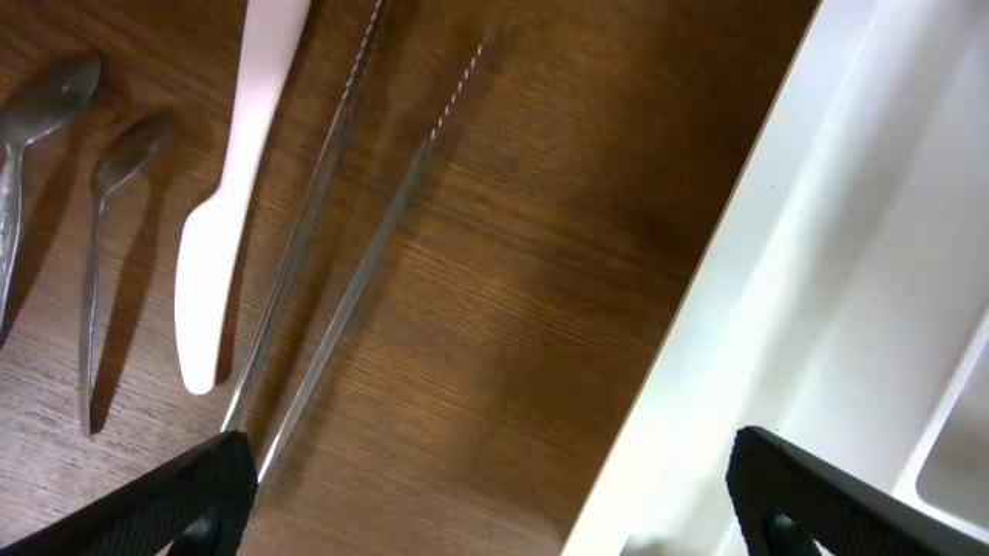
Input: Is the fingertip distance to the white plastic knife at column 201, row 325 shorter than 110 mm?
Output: no
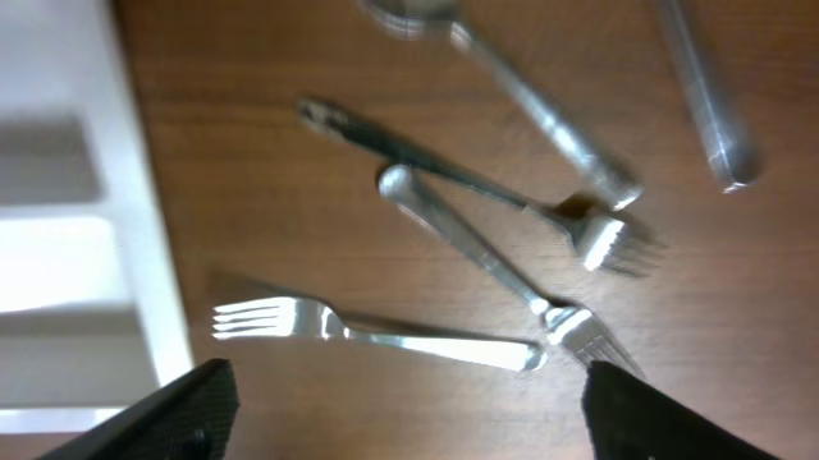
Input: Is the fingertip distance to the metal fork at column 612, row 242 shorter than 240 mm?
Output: yes
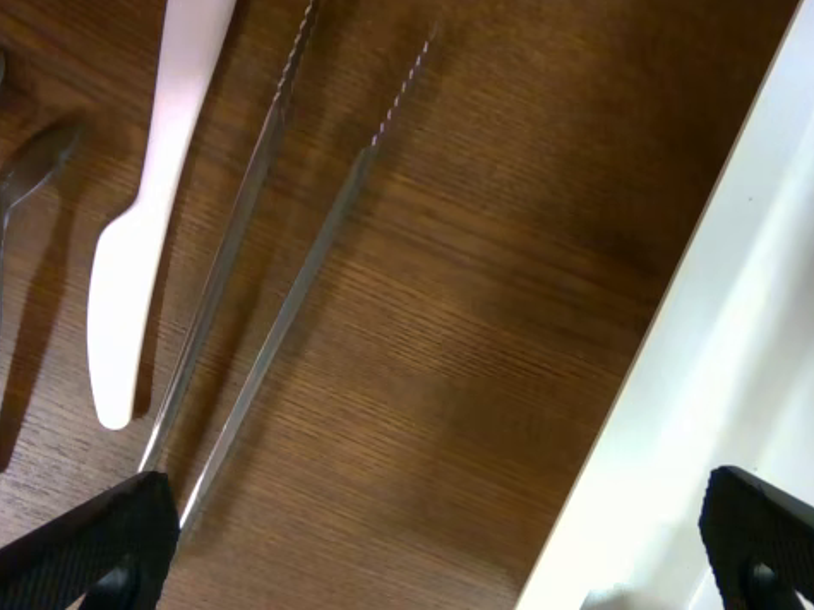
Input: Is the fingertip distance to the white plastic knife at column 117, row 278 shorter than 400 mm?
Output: yes
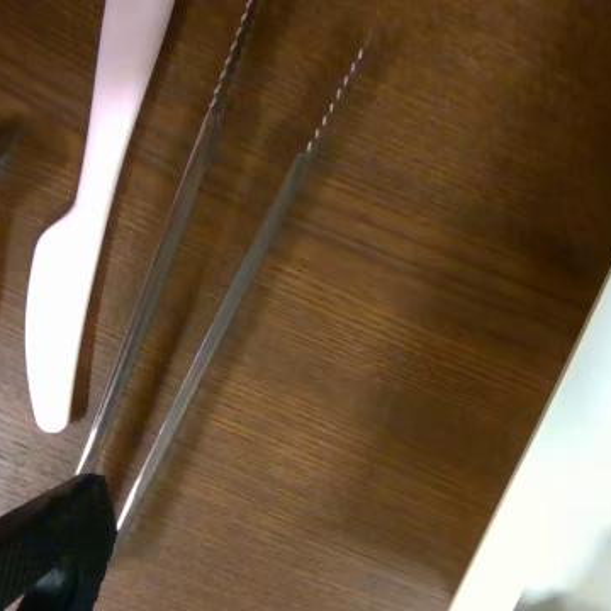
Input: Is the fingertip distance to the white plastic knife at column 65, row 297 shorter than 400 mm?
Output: yes
